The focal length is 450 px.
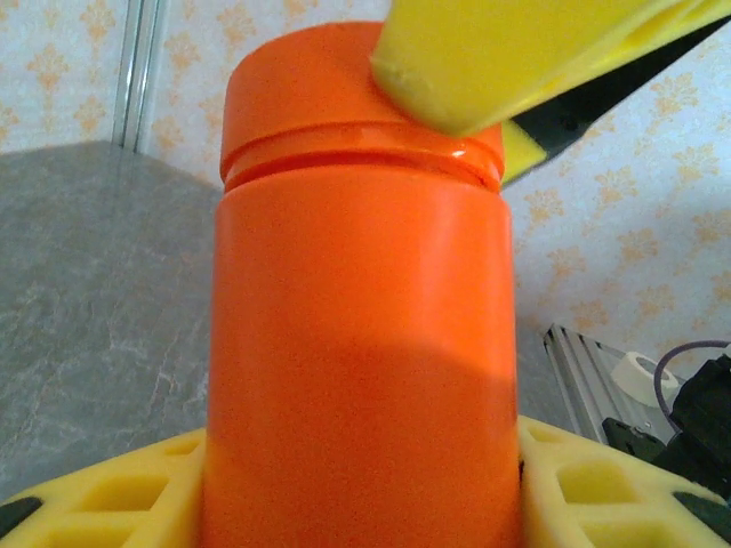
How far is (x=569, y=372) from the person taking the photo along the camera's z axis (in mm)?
576

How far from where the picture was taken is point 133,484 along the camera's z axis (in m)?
0.07

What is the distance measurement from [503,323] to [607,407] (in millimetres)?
557

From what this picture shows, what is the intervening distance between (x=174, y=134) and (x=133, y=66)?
105mm

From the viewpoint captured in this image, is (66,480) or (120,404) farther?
(120,404)

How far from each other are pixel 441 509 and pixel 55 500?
52mm

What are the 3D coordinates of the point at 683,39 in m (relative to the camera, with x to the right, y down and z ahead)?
(0.076, -0.055, 0.105)

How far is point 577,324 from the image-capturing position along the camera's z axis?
0.69m

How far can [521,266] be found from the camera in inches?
26.43

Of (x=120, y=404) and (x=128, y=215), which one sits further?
(x=128, y=215)

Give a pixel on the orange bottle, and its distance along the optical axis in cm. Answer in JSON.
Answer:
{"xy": [360, 343], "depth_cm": 5.7}

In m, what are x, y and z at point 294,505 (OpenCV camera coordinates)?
(-0.008, 0.029, 0.057)

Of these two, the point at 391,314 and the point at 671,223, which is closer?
the point at 391,314

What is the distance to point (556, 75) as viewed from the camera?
0.05 metres

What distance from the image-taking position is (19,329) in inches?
12.38

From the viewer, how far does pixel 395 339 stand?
57 millimetres

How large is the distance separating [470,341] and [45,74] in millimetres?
669

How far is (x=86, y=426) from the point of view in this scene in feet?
0.89
